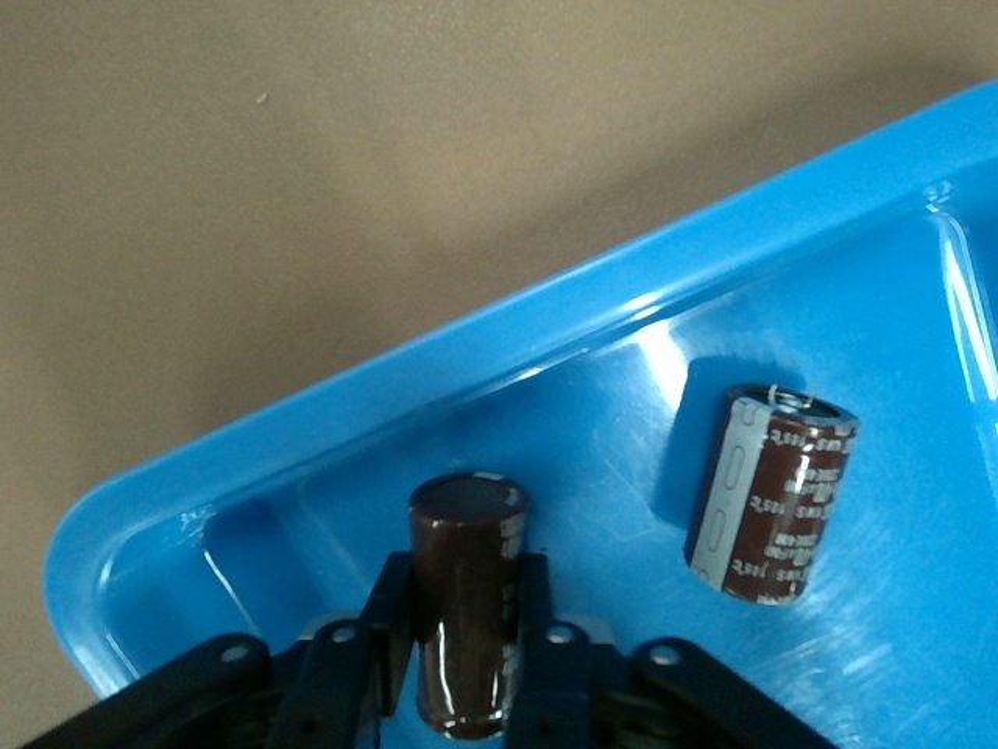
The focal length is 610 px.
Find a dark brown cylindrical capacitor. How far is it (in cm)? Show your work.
Pixel: (771, 487)
Edge pixels: (738, 597), (797, 393)
Apparent span = sqrt((797 - 738)**2 + (597 - 393)**2) = 212 px
Real span ~ 5.1 cm
Depth = focal length * real span / apparent span = 610 * 5.1 / 212 = 14.7 cm
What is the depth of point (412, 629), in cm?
15.2
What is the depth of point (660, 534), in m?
0.168
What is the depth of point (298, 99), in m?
0.140
